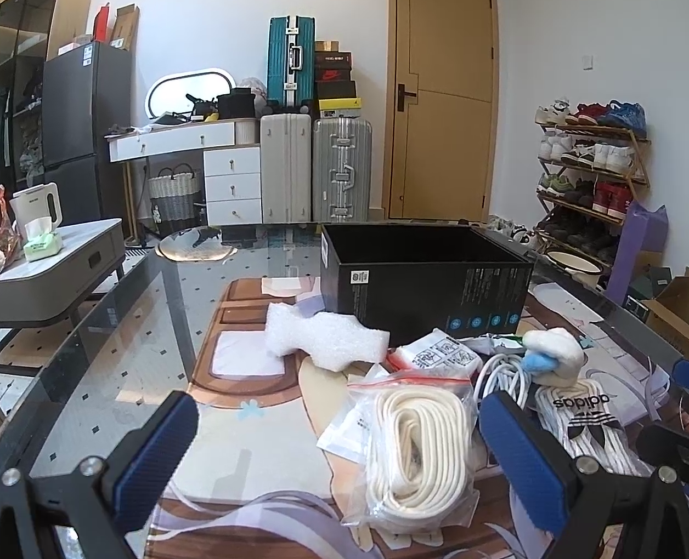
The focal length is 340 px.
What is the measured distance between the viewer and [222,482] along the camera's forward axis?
0.479 feet

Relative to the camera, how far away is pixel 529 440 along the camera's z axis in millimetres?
76

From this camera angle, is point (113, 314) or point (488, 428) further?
point (113, 314)

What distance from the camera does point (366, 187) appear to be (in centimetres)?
196.9

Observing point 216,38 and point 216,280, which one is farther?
point 216,38

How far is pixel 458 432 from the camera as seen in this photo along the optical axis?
153 millimetres

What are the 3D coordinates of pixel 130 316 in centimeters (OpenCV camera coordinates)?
(-22.9, 3.7, 30.8)

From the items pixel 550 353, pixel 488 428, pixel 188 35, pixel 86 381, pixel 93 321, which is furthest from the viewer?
pixel 188 35

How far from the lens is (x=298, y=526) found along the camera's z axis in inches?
5.00

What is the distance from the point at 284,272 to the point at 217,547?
0.35 metres

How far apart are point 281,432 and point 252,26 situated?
257.4cm

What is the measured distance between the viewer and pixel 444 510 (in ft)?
0.38

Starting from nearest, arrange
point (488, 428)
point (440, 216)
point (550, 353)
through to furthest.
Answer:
1. point (488, 428)
2. point (550, 353)
3. point (440, 216)

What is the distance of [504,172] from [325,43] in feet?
5.42

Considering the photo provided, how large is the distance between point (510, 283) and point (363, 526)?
8.68 inches

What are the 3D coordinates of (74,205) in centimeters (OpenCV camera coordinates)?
(-177.6, -51.9, 166.3)

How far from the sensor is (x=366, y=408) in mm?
188

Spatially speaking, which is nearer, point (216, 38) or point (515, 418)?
point (515, 418)

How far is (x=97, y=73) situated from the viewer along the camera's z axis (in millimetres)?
1390

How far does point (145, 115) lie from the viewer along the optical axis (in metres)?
1.95

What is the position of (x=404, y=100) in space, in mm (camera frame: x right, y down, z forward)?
(446, -1334, 2228)

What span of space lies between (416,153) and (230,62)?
153.1cm

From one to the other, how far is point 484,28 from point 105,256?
298.3cm
